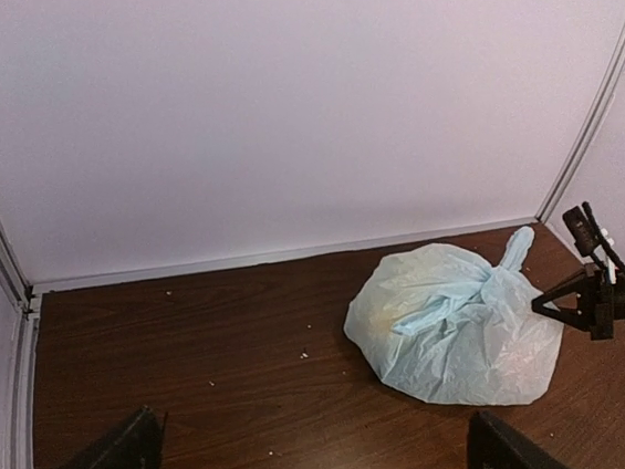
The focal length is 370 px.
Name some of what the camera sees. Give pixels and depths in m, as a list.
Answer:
- bag (456, 325): 0.428 m

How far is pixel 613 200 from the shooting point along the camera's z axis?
0.705 m

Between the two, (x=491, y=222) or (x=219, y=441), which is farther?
(x=491, y=222)

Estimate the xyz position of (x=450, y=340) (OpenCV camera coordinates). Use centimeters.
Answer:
(17.1, 13.0, 42.6)

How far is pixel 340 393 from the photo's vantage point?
433mm

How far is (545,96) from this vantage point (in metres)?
0.624

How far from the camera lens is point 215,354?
0.445 meters

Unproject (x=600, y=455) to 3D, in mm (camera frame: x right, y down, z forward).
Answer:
(434, 328, 375)

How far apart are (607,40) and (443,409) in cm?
84.5

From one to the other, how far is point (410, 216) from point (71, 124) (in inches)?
23.08

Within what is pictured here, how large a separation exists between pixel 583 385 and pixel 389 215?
1.539 ft

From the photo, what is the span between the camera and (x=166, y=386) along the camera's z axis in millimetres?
398

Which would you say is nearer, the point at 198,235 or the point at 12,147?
the point at 12,147

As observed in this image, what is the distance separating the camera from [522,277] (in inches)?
17.56

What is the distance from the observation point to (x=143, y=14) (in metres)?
0.327

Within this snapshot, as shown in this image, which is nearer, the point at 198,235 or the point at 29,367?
the point at 29,367

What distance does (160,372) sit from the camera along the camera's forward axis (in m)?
0.409

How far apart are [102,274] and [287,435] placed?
0.364 metres
